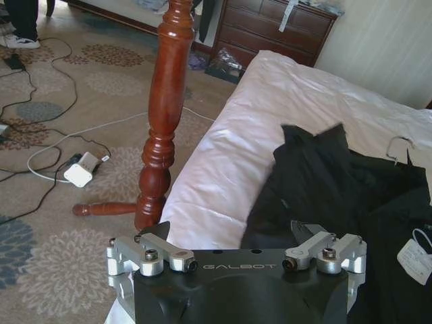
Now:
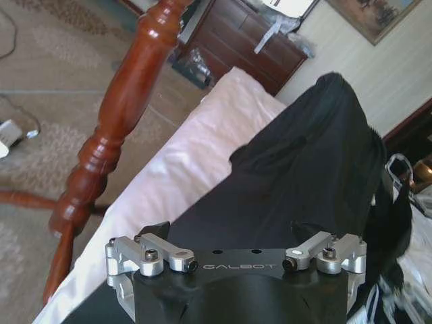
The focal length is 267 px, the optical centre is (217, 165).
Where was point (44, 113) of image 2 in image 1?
[110, 140]
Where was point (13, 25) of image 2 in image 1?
[72, 80]
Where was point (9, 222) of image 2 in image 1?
[106, 230]
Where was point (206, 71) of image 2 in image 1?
[238, 66]
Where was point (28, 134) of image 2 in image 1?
[103, 159]
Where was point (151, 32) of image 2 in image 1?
[170, 34]
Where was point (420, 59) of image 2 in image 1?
out of view
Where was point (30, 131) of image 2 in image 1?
[103, 157]
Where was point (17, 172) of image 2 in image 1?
[102, 191]
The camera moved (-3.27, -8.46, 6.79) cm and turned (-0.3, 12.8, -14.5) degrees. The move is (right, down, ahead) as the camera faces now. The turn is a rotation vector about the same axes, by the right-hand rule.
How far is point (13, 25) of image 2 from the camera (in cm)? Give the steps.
Match in image 1: (72, 80)
Lens distortion: small
With the camera's turn undone = (72, 80) rotated by (0.3, -12.8, 14.5) degrees = (15, 18)
Parallax in y = 18 - 25 = -7 px, too small to triangulate
Estimated depth: about 169.4 cm
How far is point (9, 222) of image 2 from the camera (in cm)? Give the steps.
Match in image 1: (106, 230)
Lens distortion: small
With the camera's turn undone = (106, 230) rotated by (0.3, -12.8, 14.5) degrees = (13, 195)
Parallax in y = 195 - 222 = -27 px
Pixels from centre = 195 - 165 = 30 px
Depth = (focal length * move down - pixels from centre * move ahead) / parallax = (267 * (-8.46) - 30 * 6.79) / (-27) = (-2258.82 - 203.7) / (-27) = -2462.52 / (-27) = 91.2 cm
